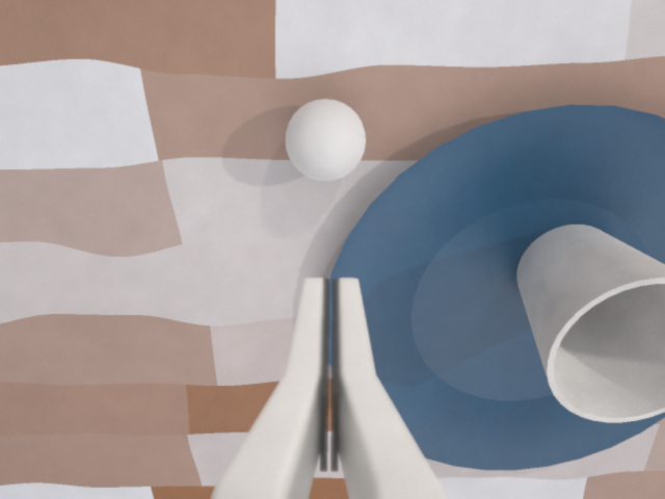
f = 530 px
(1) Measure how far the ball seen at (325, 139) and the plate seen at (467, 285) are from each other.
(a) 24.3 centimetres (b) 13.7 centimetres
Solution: b
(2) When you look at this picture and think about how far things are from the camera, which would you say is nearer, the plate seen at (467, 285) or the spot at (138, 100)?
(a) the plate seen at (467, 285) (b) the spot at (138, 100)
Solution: b
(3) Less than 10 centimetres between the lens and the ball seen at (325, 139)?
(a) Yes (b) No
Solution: b
